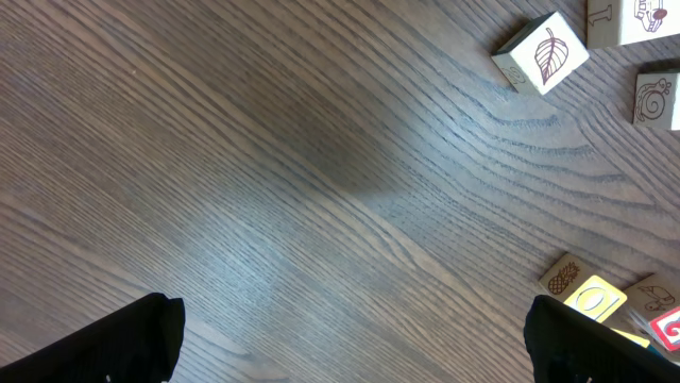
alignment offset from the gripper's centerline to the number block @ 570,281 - right by 15.1 cm, then down by 7.9 cm
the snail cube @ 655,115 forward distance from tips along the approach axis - 12.4 cm
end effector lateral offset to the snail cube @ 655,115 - right by 17.9 cm
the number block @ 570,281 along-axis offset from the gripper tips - 10.6 cm
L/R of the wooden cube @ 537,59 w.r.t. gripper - right
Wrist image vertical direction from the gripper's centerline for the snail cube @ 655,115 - up
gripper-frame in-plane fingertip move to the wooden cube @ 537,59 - right by 10.2 cm, then up by 5.6 cm
